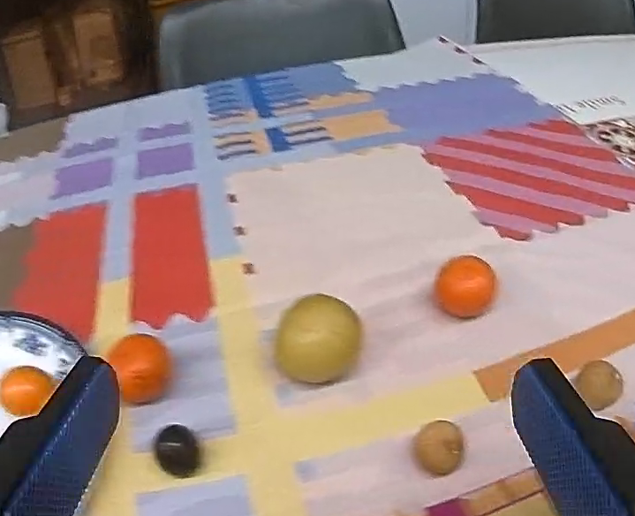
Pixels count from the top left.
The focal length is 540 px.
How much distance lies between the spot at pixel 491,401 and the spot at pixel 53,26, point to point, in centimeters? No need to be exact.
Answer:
135 cm
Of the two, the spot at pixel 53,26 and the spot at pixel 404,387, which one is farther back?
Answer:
The spot at pixel 53,26
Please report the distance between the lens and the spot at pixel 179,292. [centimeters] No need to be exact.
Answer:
38 cm
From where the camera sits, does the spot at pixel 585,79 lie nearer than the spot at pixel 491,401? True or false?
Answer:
False
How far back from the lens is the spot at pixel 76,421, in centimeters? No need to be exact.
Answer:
9 cm
